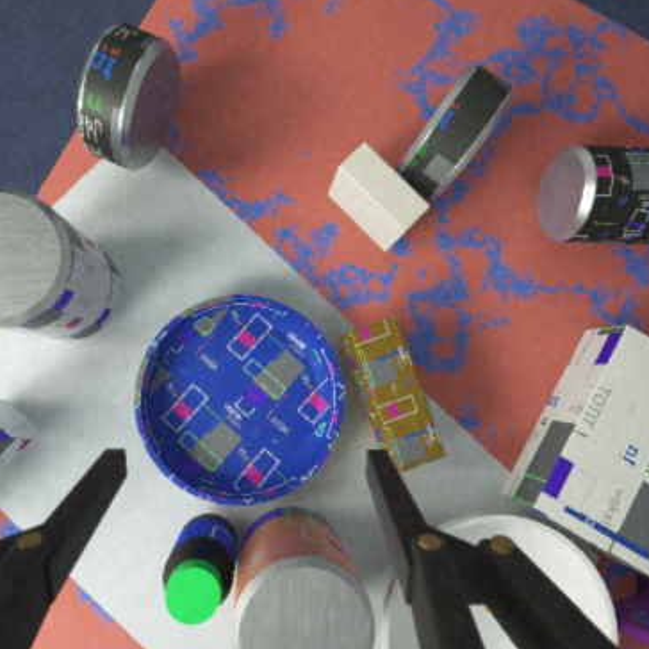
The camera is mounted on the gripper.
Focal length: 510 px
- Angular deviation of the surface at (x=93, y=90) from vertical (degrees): 64
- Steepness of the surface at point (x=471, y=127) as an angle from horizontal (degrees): 19
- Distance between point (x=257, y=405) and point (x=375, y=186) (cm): 17.1
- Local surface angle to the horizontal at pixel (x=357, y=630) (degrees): 0
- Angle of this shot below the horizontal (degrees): 80
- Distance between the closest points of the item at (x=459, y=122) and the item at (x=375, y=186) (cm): 0.8
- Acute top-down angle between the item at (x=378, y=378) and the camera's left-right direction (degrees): 70
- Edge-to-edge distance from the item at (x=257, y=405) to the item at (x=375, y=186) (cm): 8.1
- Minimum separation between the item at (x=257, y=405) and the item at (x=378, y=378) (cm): 1.1
